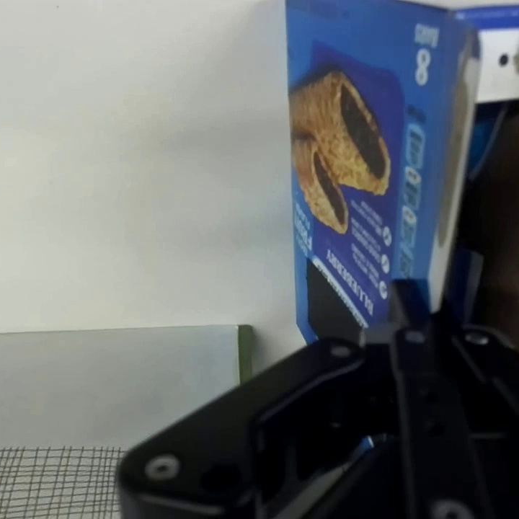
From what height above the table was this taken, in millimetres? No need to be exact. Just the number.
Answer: 284
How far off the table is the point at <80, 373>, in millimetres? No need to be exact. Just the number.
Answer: 39
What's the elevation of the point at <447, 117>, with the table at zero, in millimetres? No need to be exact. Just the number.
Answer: 160
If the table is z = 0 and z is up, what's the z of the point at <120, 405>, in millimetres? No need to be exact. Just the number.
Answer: 66
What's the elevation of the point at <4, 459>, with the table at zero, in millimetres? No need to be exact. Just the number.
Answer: 101
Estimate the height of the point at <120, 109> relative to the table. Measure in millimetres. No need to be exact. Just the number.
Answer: 0
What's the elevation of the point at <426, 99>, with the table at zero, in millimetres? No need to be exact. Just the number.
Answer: 150
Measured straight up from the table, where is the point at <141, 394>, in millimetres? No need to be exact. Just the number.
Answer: 56
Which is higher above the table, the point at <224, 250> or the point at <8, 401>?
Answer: point at <8, 401>
